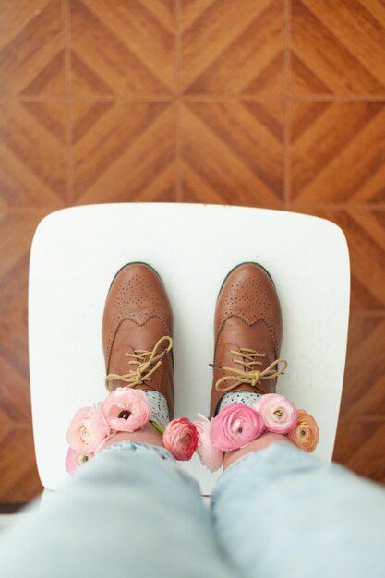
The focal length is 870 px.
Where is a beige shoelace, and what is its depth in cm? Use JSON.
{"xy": [248, 370], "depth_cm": 112.7}
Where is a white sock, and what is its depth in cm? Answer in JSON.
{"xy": [237, 399], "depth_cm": 108.5}
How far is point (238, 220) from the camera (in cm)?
108.1
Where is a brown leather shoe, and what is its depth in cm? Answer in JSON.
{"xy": [138, 333], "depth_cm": 115.2}
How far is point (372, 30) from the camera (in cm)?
134.8
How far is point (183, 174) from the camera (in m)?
1.353
